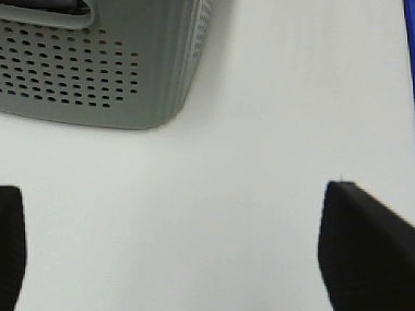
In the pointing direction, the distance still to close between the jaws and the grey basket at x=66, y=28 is 8.7 in.
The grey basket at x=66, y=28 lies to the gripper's left.
